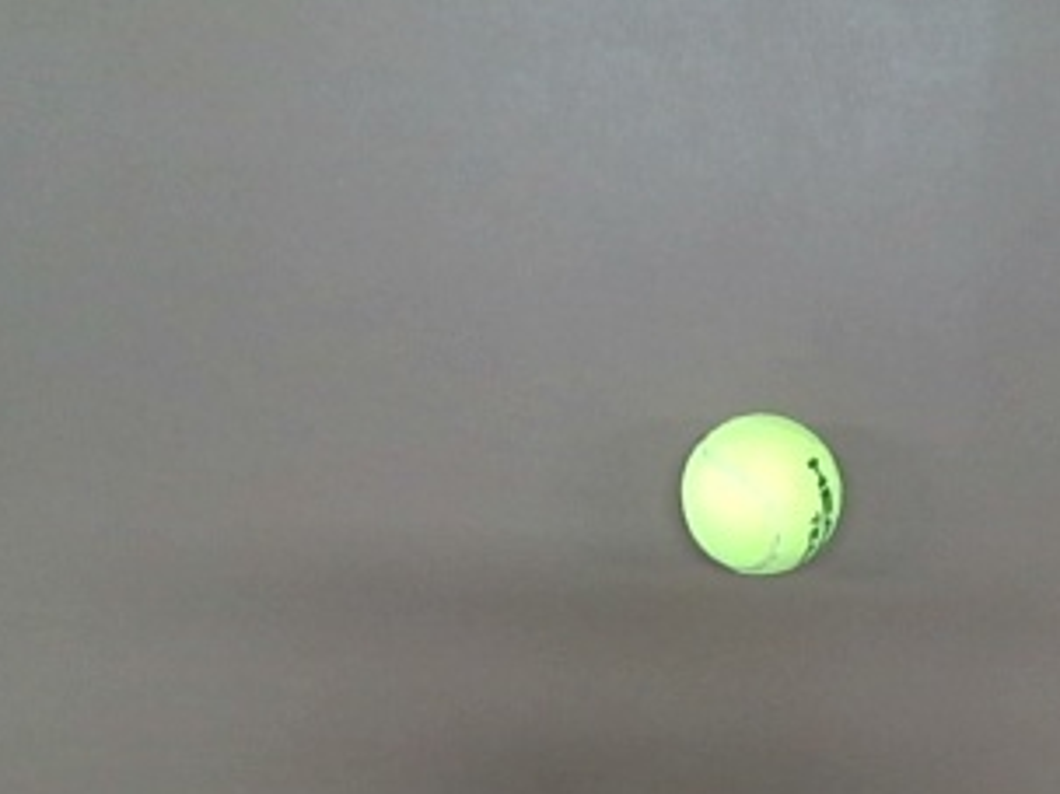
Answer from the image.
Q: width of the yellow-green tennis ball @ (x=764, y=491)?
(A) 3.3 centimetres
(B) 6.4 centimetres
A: B
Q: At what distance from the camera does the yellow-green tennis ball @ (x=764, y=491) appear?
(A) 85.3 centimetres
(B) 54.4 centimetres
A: B
